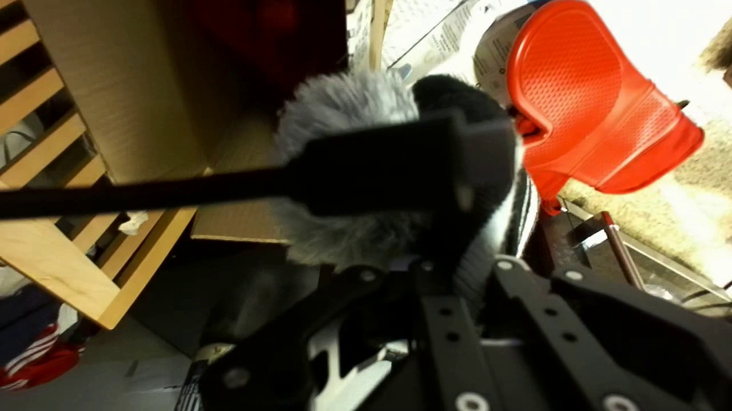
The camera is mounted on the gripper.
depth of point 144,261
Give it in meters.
roughly 0.713 m

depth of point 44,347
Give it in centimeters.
roughly 108.3 cm

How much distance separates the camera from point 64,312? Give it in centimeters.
roughly 109.6 cm

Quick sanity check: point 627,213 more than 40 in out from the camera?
no

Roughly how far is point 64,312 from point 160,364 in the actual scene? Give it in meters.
roughly 0.289 m

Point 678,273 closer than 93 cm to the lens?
yes

